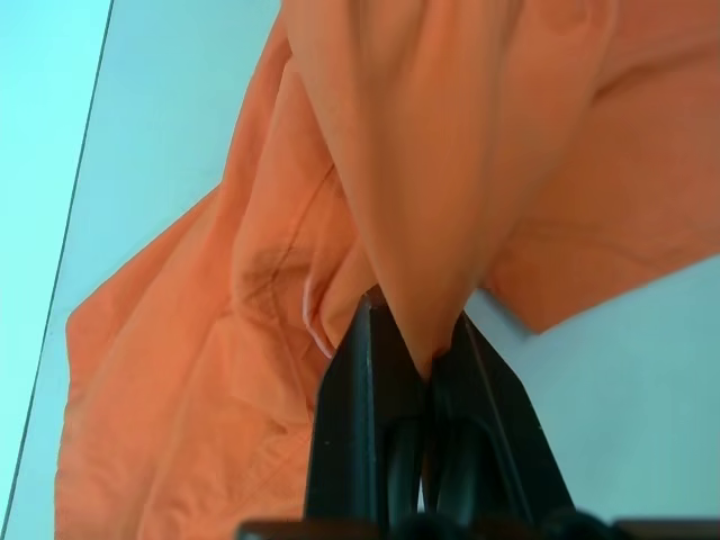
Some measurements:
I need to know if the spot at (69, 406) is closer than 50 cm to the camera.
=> Yes
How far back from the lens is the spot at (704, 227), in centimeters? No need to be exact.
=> 16 cm
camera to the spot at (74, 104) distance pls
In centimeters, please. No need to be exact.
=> 28 cm
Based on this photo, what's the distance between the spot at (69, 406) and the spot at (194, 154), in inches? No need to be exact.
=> 6 in
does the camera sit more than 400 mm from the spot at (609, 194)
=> No
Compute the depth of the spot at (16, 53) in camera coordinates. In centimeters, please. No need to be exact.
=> 31 cm
